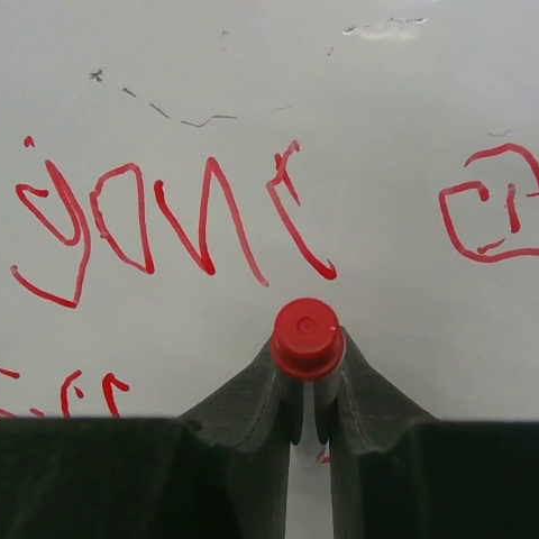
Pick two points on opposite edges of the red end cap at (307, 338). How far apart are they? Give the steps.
Real size ≈ 1.6 cm
Endpoints: (273, 331), (343, 347)
Size in pixels = √((343 - 273)² + (347 - 331)²) = 72 px
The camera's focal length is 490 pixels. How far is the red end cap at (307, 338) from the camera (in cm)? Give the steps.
Depth = focal length × real size / size in pixels = 490 × 1.6 / 72 = 10.9 cm
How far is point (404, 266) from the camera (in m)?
0.148
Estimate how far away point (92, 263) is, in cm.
15.9
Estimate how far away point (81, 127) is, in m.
0.142
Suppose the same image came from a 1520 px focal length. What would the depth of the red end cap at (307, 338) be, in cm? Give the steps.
Depth = focal length × real size / size in pixels = 1520 × 1.6 / 72 = 33.8 cm
